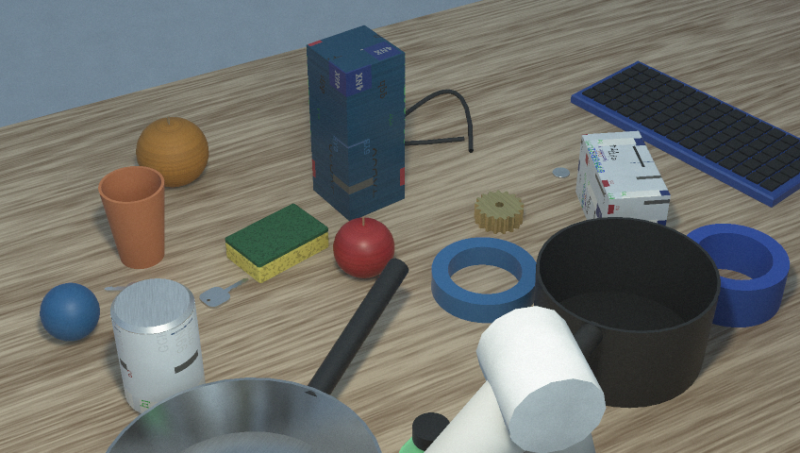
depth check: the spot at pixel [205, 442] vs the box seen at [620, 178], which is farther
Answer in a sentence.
The box seen at [620, 178] is the farther one.
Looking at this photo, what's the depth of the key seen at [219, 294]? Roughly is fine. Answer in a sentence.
The camera is 1.3 m from the key seen at [219, 294].
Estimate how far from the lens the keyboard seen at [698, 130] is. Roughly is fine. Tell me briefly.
1.5 m from the camera.
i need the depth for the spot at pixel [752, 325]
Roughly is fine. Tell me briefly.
Looks like 1.2 m.
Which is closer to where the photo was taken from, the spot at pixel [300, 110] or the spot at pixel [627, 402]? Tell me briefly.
Going with the spot at pixel [627, 402].
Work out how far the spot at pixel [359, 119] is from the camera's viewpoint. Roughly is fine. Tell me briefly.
1.3 m or so.
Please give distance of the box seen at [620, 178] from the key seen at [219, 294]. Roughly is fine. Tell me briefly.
~0.4 m
